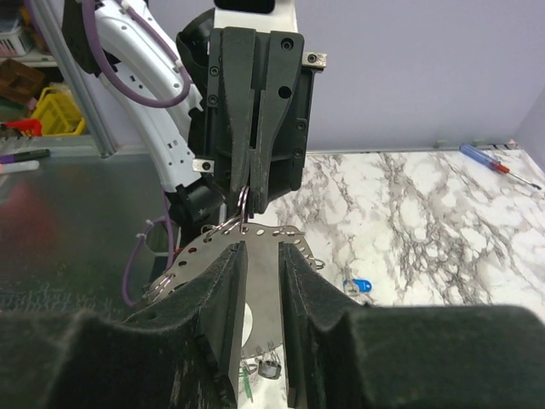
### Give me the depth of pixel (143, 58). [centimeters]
37.0

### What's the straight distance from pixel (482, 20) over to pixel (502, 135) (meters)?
0.343

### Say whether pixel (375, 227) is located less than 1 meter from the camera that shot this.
yes

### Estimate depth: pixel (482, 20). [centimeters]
65.5

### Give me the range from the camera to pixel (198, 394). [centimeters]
7.9

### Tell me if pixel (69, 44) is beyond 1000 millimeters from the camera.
no

